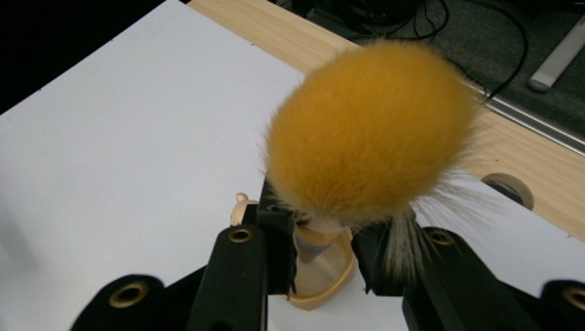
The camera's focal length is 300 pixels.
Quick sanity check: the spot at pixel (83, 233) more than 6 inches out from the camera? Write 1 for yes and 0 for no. 1
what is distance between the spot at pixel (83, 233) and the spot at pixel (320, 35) 38.7 centimetres.
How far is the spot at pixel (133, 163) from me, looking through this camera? 34.6 centimetres.
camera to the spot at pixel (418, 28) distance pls 140.2 centimetres.
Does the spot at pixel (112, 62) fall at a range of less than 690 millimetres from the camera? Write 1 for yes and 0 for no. 1
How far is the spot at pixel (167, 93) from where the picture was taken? 38.9 centimetres.
